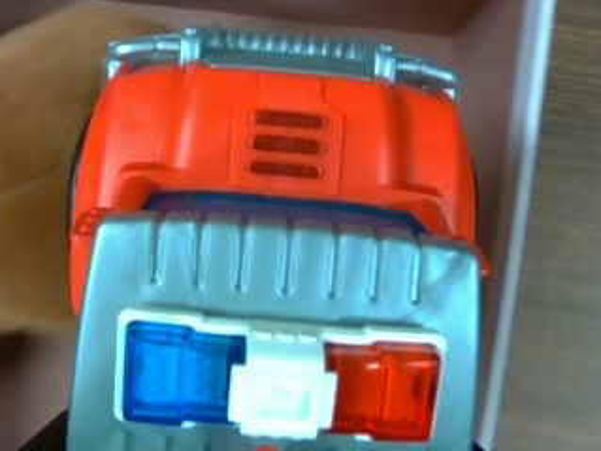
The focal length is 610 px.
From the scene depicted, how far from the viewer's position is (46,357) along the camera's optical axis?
22.7 cm

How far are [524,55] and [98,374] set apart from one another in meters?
0.12

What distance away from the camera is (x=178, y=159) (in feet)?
0.24

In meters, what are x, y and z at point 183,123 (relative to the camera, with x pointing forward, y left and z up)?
(0.076, 0.015, 0.013)

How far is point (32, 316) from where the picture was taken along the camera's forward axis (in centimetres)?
15.5

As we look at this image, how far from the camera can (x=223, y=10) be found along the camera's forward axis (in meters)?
0.21

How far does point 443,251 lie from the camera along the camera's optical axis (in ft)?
0.23

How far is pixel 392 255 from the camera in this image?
0.07 metres

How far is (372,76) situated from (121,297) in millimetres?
45

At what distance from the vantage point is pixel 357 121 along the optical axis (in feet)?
0.26

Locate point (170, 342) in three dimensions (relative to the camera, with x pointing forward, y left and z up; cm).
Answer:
(6.5, 1.4, -1.2)

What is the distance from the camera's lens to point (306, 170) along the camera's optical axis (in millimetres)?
76

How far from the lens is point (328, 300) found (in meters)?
0.07

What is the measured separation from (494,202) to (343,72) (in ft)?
0.26

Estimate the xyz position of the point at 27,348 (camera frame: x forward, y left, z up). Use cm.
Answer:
(22.6, 10.4, -4.7)

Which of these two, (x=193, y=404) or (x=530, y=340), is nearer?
(x=193, y=404)

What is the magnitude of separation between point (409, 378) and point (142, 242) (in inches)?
1.28

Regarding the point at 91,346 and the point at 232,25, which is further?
the point at 232,25

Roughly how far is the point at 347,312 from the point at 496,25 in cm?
12.7

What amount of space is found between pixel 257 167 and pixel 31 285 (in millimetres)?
103

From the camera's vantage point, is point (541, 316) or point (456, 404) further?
point (541, 316)
